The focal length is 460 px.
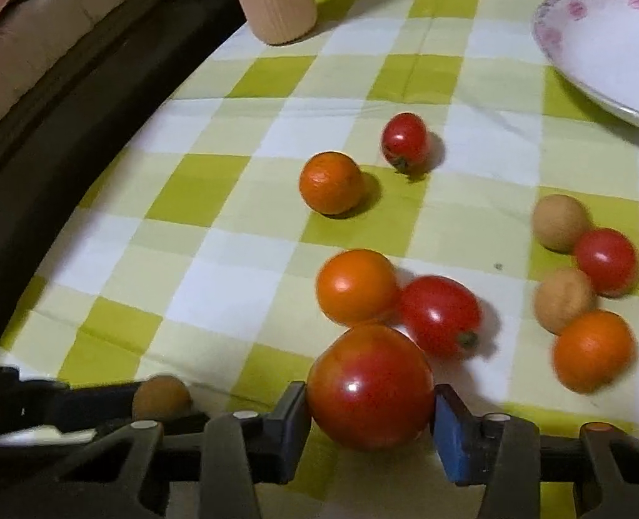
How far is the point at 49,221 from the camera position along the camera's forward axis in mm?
303

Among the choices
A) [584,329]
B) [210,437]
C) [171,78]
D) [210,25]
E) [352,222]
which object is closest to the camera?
[210,437]

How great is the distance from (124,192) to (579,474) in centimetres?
30.8

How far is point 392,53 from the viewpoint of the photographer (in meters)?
0.314

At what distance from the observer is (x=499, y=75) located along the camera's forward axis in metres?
0.272

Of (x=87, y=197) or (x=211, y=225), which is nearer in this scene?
(x=211, y=225)

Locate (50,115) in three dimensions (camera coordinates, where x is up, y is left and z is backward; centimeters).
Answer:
(11.1, 20.6, -30.0)

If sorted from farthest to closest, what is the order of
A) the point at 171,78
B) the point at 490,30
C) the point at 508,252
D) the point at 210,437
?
1. the point at 171,78
2. the point at 490,30
3. the point at 508,252
4. the point at 210,437

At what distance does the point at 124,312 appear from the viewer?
0.797ft

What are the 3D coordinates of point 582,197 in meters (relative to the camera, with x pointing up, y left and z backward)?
(0.033, -0.130, -0.206)

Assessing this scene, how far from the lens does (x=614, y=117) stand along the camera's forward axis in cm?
22.6

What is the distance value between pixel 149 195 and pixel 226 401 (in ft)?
0.522

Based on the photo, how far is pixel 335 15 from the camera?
370mm

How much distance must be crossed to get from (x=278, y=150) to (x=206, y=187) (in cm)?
5.0

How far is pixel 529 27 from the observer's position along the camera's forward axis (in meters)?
0.296

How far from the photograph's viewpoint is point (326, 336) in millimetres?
204

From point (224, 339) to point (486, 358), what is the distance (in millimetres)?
120

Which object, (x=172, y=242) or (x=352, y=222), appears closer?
(x=352, y=222)

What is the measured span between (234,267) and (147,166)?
0.130 m

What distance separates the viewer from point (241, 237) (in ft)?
0.822

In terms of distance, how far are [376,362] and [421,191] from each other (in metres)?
0.133

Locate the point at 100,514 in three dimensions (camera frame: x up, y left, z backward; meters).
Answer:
(-0.037, 0.033, -0.056)
